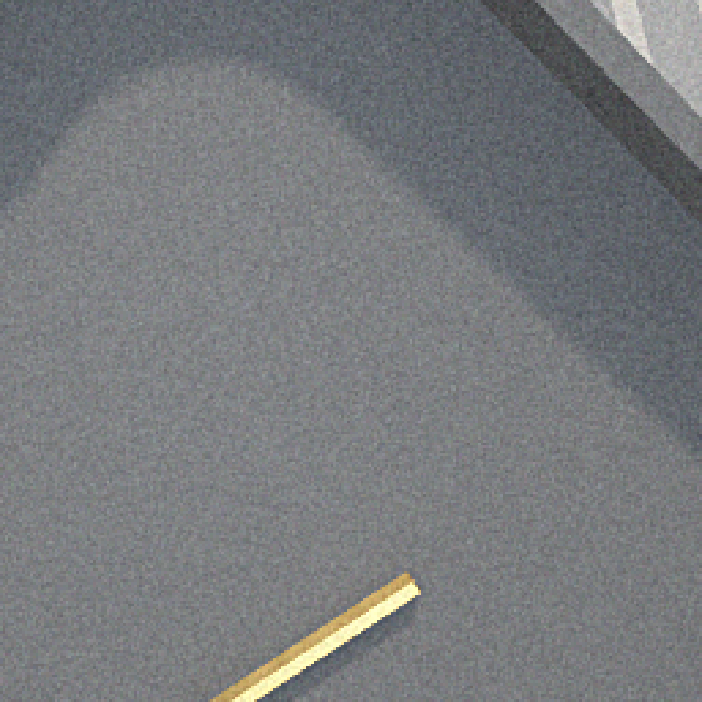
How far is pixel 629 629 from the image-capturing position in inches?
7.70

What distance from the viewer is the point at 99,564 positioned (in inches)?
6.96

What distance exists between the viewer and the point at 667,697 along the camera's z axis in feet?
0.66

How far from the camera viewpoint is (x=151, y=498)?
176 millimetres

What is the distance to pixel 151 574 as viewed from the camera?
0.586ft

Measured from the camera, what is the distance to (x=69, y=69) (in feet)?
0.53

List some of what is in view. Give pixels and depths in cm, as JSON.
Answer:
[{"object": "tray", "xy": [176, 427], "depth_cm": 17.4}]

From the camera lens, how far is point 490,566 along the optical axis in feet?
0.62

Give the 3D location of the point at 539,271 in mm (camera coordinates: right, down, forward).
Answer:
(26, -11, 179)

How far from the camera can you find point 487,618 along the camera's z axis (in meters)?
0.19

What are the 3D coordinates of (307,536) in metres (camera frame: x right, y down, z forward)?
(-0.006, 0.028, 0.182)
